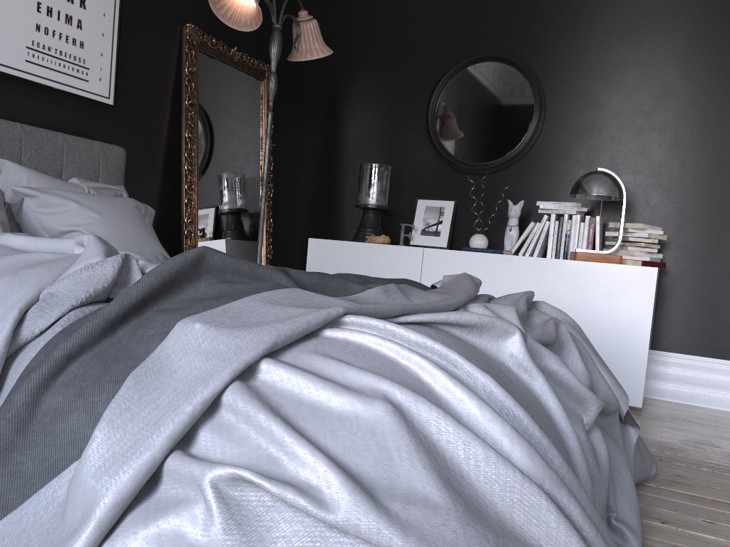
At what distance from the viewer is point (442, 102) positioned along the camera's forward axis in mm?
4926

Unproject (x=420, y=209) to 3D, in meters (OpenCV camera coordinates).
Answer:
(0.44, -0.61, 5.00)

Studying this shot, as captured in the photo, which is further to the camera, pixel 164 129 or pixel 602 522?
pixel 164 129

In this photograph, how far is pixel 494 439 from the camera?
1127 millimetres

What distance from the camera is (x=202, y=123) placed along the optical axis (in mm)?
4248

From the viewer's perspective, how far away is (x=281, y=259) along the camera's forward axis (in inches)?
213

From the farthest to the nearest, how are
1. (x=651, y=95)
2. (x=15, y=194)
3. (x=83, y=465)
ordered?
1. (x=651, y=95)
2. (x=15, y=194)
3. (x=83, y=465)

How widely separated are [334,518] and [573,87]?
4337 millimetres

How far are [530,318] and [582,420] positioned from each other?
0.52 m

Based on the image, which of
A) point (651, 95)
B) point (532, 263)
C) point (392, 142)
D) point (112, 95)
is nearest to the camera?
point (112, 95)

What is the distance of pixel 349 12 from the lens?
5.30m

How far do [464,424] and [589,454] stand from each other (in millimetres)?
807

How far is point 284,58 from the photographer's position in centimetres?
514

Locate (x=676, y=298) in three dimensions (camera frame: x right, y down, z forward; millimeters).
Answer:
(2100, 85, 4255)

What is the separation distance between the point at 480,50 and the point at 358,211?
1.57 meters

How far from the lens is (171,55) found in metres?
4.04

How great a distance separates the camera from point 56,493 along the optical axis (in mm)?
1009

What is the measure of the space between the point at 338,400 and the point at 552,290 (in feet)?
10.4

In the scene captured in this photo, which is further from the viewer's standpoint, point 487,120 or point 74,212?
point 487,120

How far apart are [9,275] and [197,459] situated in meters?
0.95

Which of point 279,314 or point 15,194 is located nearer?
point 279,314

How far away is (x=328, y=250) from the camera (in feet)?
15.3

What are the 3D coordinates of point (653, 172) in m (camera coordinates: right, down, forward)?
(1.96, -0.78, 4.31)
